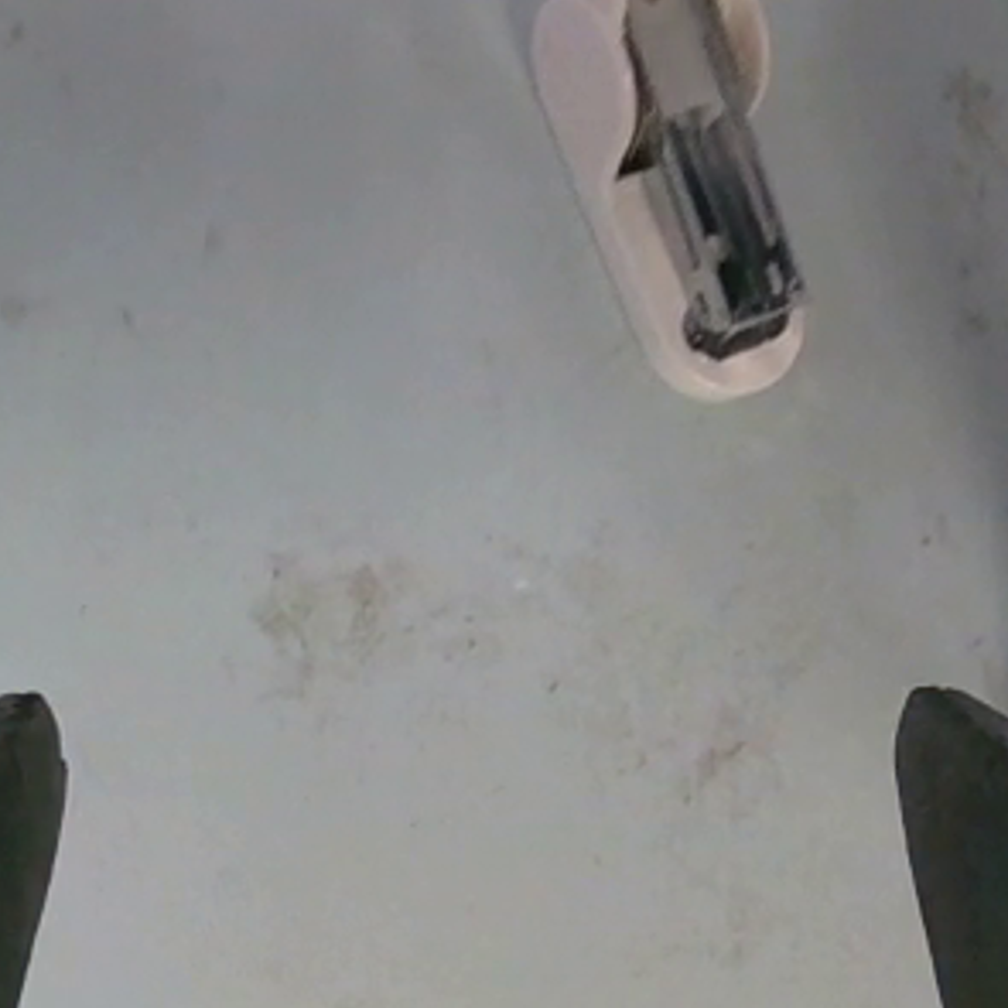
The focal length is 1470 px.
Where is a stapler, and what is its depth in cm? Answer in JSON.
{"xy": [647, 29], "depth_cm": 21.7}
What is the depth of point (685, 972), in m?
0.228
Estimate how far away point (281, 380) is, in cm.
21.4
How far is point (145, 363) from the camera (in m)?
0.208
